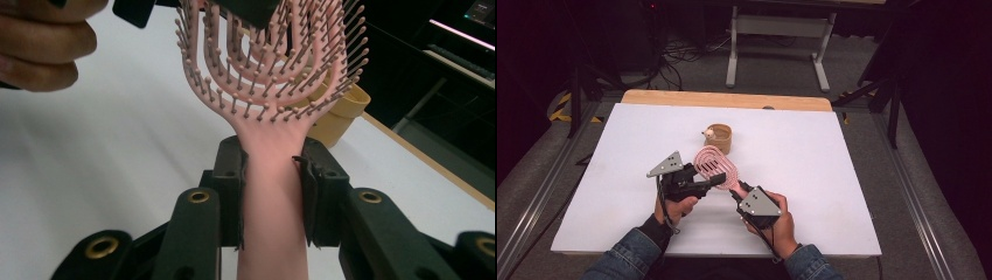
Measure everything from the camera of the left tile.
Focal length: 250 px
What's the z-distance of the spot at 58,125 from the camera? Answer in inches.
The spot at 58,125 is at a depth of 7.2 inches.
What's the z-distance of the spot at 109,130 from the camera? Answer in inches.
The spot at 109,130 is at a depth of 7.8 inches.
What's the z-distance of the brush handle at 271,193 from the camera? Answer in inches.
The brush handle at 271,193 is at a depth of 3.4 inches.
What's the z-distance of the spot at 432,138 from the camera? Answer in inches.
The spot at 432,138 is at a depth of 58.4 inches.
What's the z-distance of the spot at 47,98 from the camera? Answer in inches.
The spot at 47,98 is at a depth of 7.8 inches.
What's the z-distance of the spot at 29,35 from the camera? Answer in inches.
The spot at 29,35 is at a depth of 4.4 inches.
